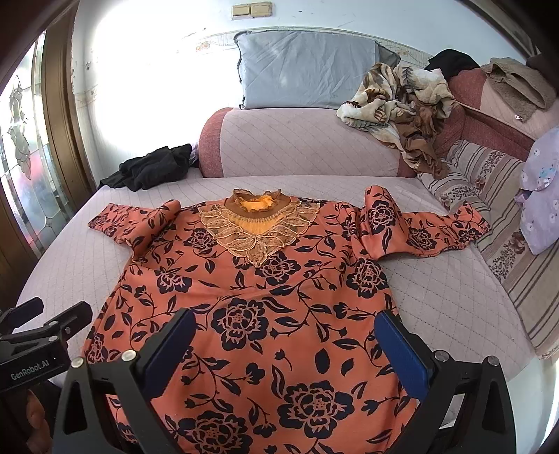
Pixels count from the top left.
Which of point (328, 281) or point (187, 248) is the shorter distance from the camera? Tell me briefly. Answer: The nearer to the camera, of point (328, 281) and point (187, 248), is point (328, 281).
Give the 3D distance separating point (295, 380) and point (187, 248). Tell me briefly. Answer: Point (295, 380) and point (187, 248) are 298 mm apart.
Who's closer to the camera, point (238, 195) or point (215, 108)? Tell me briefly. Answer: Measured from the camera, the closer of point (238, 195) and point (215, 108) is point (238, 195).
